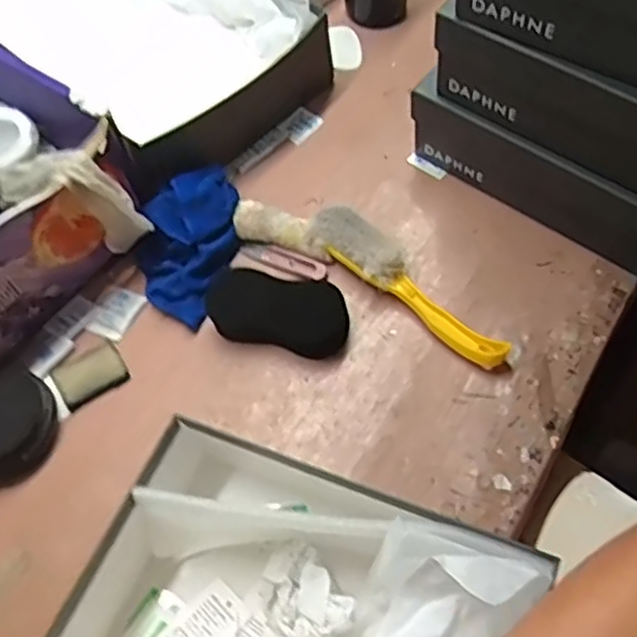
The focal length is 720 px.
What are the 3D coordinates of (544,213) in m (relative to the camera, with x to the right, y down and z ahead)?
(0.226, -0.105, 0.689)

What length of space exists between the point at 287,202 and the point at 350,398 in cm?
23.9

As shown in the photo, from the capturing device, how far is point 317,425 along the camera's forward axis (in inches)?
24.85

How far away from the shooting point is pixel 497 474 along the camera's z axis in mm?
587

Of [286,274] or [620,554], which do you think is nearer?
[620,554]

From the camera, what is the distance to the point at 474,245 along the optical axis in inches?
27.74

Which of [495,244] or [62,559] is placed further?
[495,244]

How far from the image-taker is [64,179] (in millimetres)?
610

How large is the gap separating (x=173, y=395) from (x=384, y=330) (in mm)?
198

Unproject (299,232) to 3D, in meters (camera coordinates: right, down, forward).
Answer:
(-0.017, -0.085, 0.708)

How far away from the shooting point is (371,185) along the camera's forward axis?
0.750 metres

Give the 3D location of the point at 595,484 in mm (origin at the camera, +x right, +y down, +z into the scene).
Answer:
(249, 149, 624)

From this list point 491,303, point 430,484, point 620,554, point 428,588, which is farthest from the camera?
point 491,303

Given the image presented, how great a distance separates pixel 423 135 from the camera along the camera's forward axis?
72.8 centimetres

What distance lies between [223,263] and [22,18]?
1.196 ft

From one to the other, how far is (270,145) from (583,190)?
344mm

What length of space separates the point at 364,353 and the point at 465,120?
0.801 ft

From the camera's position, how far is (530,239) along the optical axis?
700 mm

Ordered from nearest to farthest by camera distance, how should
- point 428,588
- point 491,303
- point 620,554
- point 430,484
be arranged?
point 620,554
point 428,588
point 430,484
point 491,303

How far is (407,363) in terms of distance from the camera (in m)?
0.648

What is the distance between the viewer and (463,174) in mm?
730

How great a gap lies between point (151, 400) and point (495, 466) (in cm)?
30.6
